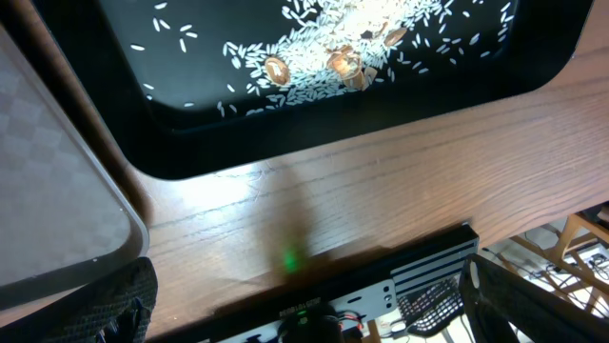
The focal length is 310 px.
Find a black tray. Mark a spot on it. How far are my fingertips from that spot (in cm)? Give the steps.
Where the fingertips would meet: pixel (300, 283), depth ≈ 9.5 cm
Black tray: pixel (190, 143), depth ≈ 19.8 cm
Forward = object depth - fingertip depth = 19.8 - 9.5 = 10.3 cm
Right of the fingertips ≈ -7.1 cm
Down from the fingertips ≈ -5.2 cm
Straight-line distance = √(forward² + right² + down²) = √(10.3² + (-7.1)² + (-5.2)²) = 13.5 cm
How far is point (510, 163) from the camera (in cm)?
30.1
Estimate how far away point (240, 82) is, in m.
0.192
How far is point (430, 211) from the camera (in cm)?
31.5
